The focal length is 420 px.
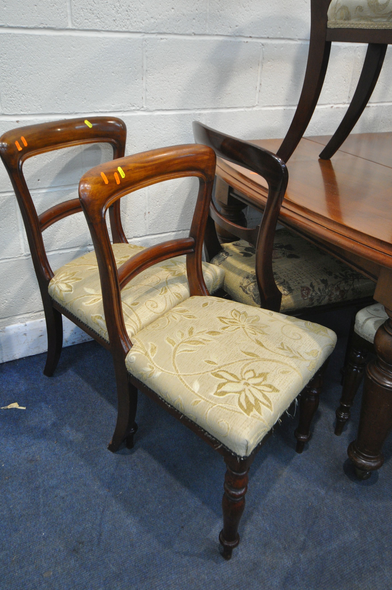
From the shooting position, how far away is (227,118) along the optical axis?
1.57 m

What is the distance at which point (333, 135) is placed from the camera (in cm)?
139

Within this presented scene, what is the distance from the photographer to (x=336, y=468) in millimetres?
1218

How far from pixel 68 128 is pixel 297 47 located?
934 mm

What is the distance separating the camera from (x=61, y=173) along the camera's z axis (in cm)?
137

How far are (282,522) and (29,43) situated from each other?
1.45m

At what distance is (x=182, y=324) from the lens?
103 centimetres

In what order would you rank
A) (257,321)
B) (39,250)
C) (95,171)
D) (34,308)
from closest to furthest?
(95,171)
(257,321)
(39,250)
(34,308)

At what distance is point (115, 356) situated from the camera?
1.03 m

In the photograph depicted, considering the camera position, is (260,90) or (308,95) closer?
(308,95)

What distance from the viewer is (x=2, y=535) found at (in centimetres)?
102

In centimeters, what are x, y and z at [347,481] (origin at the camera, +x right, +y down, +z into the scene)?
(42, 52, 118)

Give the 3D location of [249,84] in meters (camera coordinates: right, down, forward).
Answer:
(0.20, -0.77, 1.54)

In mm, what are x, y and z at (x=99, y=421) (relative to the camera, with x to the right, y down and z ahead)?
(-303, 398, 1332)

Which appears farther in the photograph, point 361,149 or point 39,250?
point 361,149

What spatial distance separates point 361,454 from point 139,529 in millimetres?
603

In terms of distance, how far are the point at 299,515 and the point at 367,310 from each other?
0.56 m

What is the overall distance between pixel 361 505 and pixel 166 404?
0.63 m

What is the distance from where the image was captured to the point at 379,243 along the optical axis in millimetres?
890

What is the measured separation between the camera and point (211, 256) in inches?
55.7

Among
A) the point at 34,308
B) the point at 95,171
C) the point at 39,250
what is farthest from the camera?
the point at 34,308

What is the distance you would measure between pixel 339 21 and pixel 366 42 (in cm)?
9

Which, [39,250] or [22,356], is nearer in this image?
[39,250]
